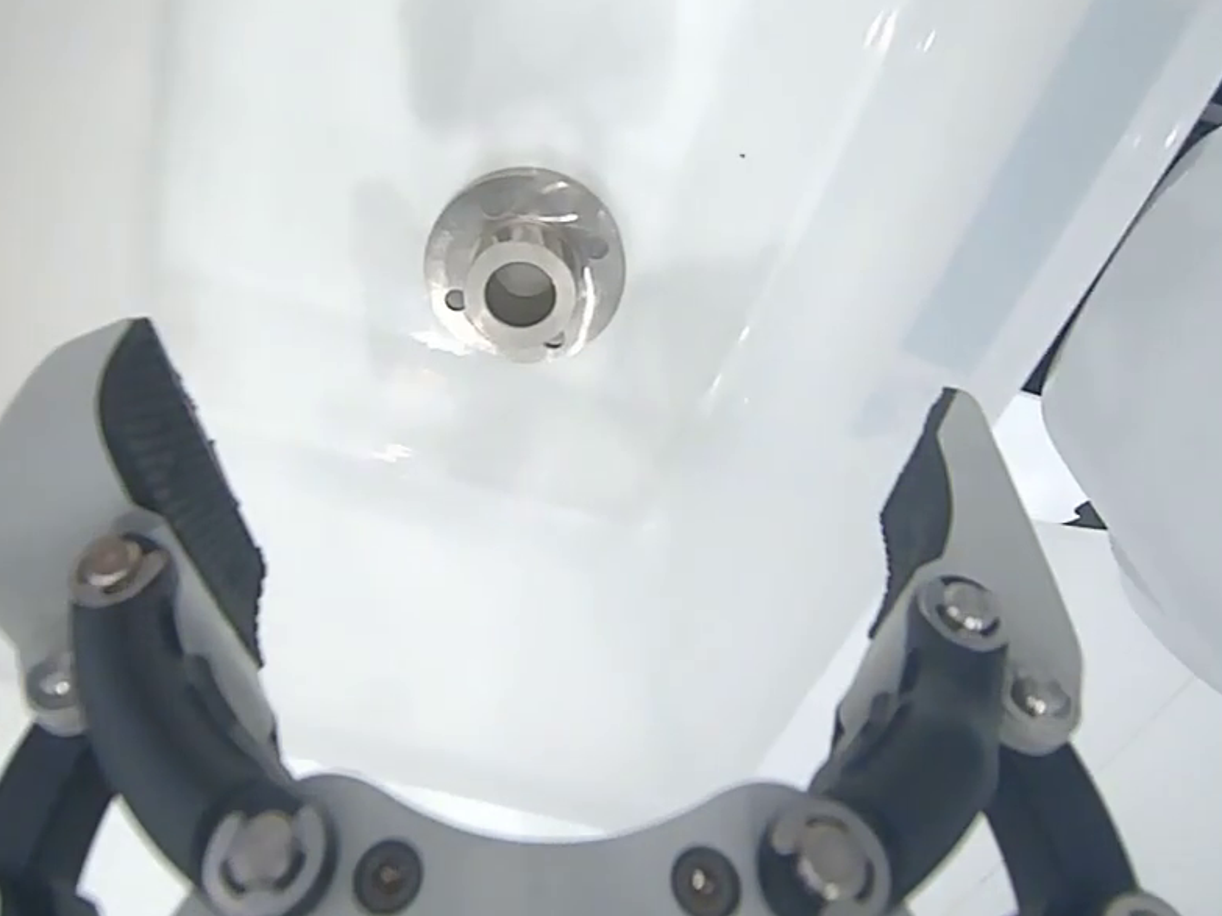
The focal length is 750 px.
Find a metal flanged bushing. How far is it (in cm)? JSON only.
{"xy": [525, 259], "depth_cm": 18.9}
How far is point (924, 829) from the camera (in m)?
0.064
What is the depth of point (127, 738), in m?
0.068
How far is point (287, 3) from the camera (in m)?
0.186
